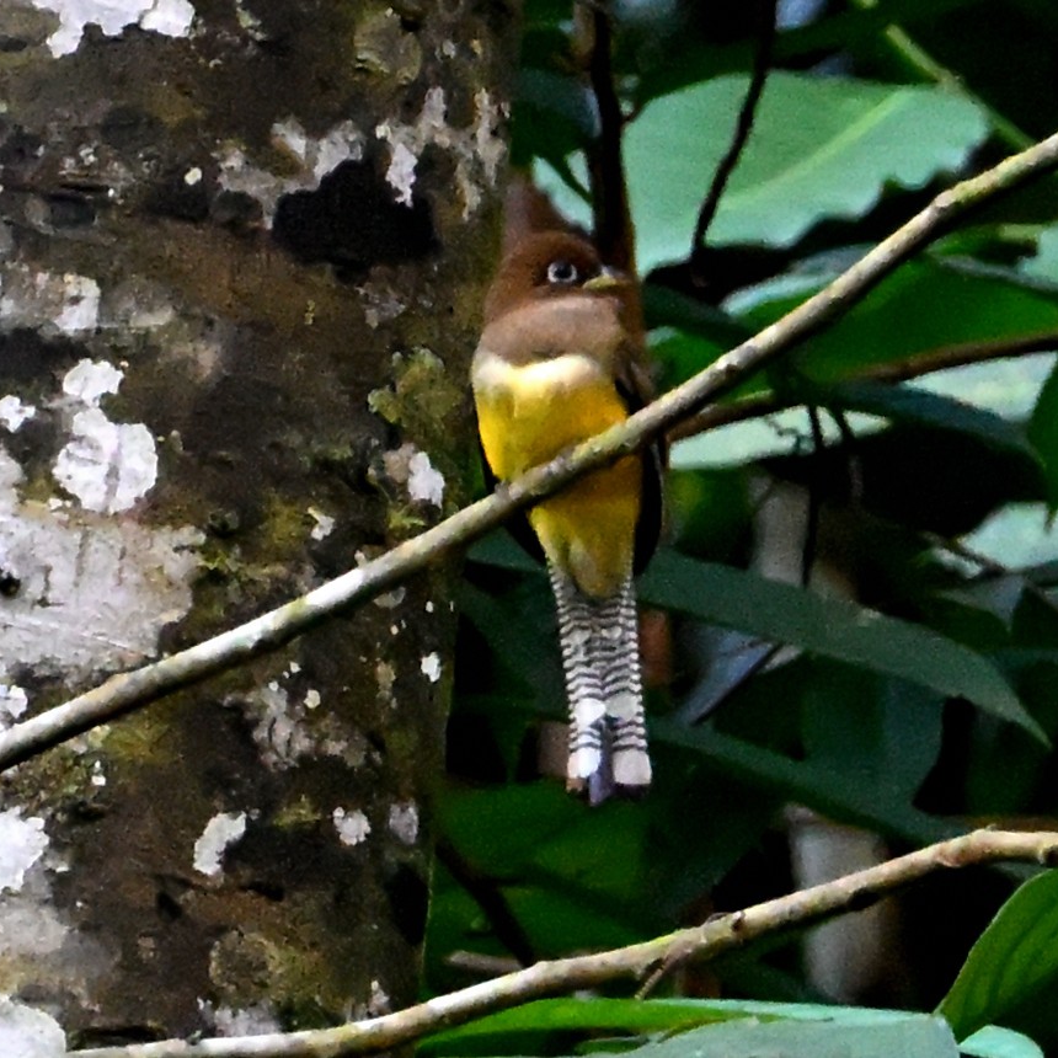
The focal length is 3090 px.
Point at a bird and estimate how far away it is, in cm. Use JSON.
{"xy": [607, 509], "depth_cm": 119.6}
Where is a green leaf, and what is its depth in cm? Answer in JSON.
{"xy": [829, 631], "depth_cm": 119.6}
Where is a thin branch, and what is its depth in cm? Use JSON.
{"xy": [882, 375], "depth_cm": 142.4}
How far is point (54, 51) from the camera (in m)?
1.007
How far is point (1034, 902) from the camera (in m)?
0.882
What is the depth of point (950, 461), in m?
1.662
